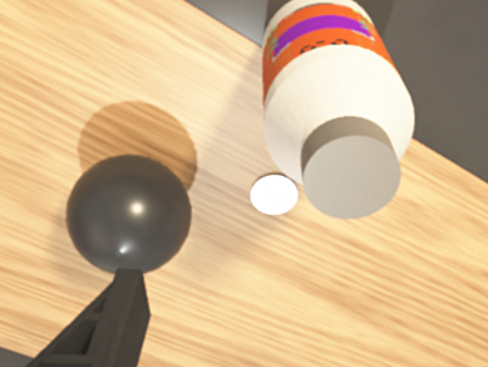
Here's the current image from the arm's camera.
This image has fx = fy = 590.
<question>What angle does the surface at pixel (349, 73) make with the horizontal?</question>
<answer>58°.</answer>
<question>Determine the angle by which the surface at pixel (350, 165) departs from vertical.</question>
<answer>90°.</answer>
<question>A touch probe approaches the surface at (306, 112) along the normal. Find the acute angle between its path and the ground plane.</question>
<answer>32°.</answer>
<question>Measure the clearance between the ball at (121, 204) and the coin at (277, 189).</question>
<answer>34mm.</answer>
